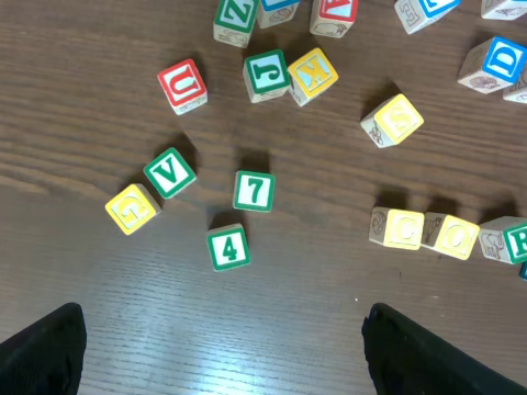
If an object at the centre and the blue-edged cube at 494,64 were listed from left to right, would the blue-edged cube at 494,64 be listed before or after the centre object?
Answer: after
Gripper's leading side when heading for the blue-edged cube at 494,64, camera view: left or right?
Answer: right
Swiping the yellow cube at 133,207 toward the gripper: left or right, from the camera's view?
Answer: right
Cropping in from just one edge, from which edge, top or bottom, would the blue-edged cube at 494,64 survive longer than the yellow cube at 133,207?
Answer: bottom
